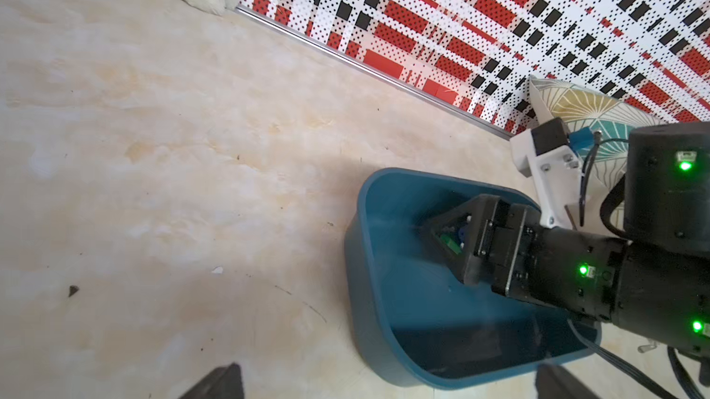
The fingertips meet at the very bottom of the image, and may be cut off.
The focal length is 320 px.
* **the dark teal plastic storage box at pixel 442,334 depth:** 28.9 cm.
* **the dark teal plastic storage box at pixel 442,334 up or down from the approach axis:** Down.
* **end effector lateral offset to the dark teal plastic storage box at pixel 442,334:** 5.2 cm to the right.
